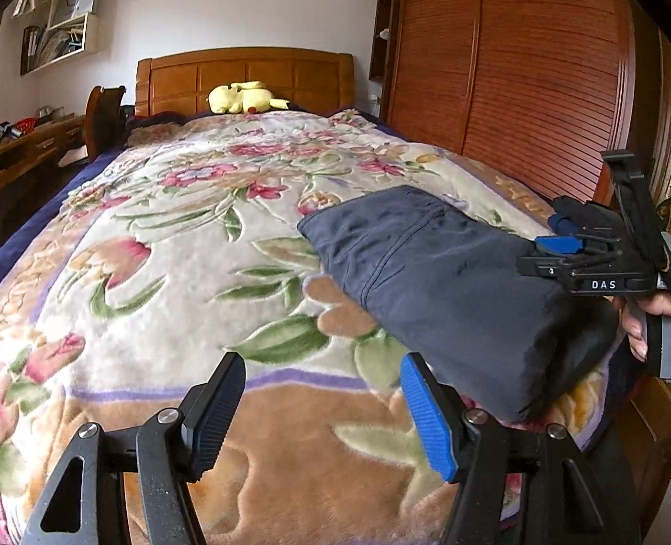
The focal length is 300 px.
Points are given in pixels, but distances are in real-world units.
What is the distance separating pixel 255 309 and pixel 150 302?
11.9 centimetres

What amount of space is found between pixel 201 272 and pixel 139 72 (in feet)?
5.760

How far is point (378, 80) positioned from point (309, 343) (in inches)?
79.60

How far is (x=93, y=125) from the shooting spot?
753 millimetres

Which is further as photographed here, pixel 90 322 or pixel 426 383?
pixel 90 322

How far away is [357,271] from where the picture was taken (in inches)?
11.71

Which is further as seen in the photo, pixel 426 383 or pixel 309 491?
pixel 309 491

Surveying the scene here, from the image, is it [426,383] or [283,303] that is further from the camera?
[283,303]

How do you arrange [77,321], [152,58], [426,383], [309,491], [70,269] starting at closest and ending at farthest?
[426,383] < [309,491] < [77,321] < [70,269] < [152,58]

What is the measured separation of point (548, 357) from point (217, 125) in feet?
4.911

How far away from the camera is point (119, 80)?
1.149 m

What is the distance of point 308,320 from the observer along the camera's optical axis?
0.279 m

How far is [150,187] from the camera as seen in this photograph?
56.2cm

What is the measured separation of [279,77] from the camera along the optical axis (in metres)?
1.491

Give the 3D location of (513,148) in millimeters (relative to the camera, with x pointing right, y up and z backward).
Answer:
(644, 451, -858)

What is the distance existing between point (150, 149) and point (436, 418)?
1.200m

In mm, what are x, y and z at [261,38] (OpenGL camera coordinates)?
(-435, 1462, -1359)

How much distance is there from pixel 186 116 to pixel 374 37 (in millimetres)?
1351

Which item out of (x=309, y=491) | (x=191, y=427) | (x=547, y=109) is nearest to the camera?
(x=191, y=427)

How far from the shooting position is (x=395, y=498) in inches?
5.61

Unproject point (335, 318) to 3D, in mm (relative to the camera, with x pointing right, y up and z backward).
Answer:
(0, -44, -285)

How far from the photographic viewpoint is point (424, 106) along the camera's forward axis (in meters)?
1.263

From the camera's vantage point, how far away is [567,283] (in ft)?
0.590
